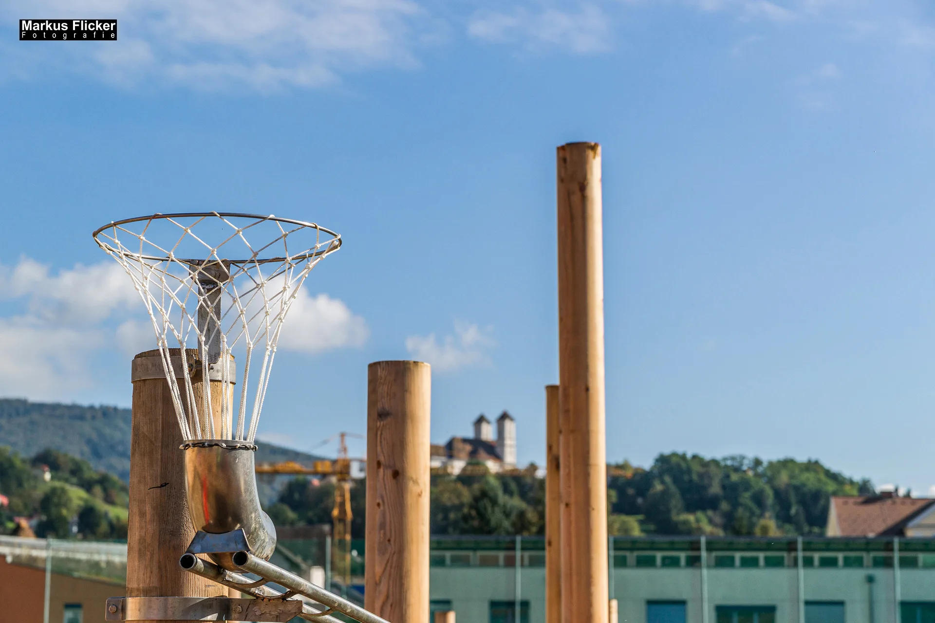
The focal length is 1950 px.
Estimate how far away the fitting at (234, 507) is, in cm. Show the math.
Opposite edges: (228, 439), (228, 552)
Real size ≈ 21.5 cm
Apparent size = 552 - 439 = 113 px
Depth = focal length * real size / apparent size = 1950 * 21.5 / 113 = 371.0 cm
